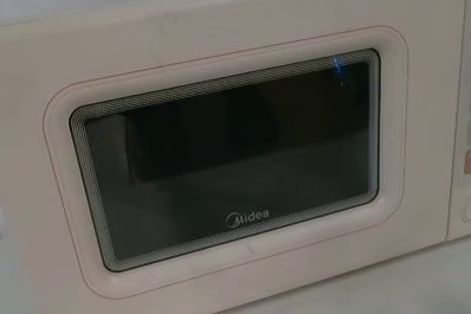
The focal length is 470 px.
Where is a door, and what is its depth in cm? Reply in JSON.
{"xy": [227, 164], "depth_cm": 33.5}
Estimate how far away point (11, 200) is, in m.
0.29
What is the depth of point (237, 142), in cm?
33.1
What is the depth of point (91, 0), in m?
0.58
